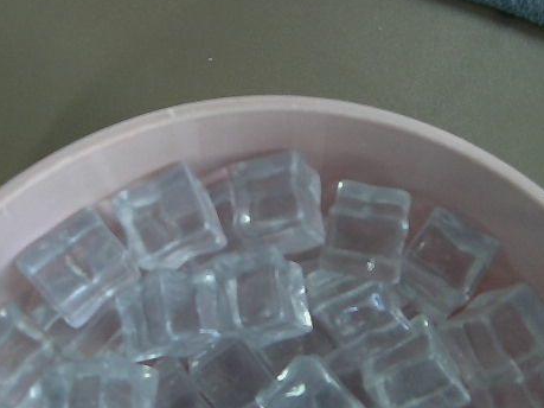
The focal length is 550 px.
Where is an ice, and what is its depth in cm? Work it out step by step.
Pixel: (275, 201)
Opposite edges: (272, 154), (281, 250)
Span in the image = √((281 − 272)² + (250 − 154)²) = 96 px
Physical span ≈ 2.8 cm
Distance = focal length × physical span ÷ span in the image = 550 × 2.8 ÷ 96 = 16.0 cm
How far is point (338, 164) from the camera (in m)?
0.15
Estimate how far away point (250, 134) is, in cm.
14.1
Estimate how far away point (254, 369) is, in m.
0.16
